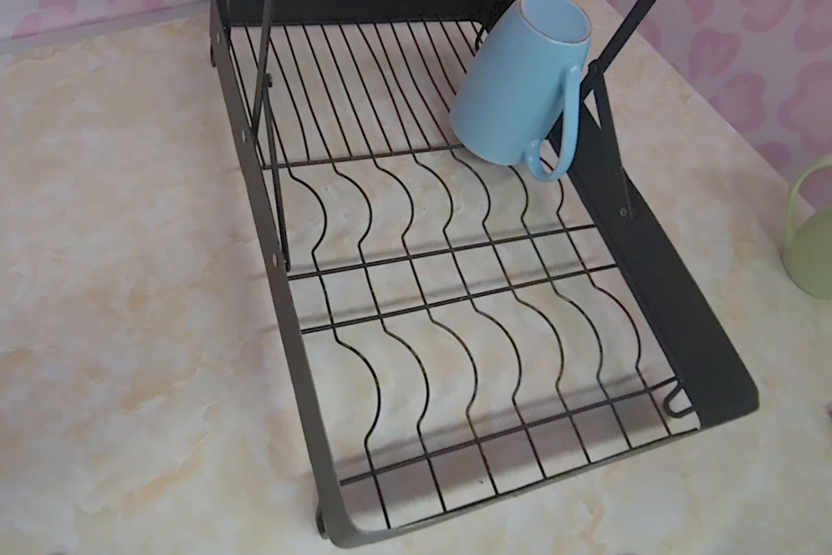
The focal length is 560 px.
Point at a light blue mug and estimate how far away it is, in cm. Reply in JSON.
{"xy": [522, 83], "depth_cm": 41.4}
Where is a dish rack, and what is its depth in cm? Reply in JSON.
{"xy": [505, 341], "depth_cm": 39.6}
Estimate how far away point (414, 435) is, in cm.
35.4
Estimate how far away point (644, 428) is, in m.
0.387
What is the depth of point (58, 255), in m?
0.378
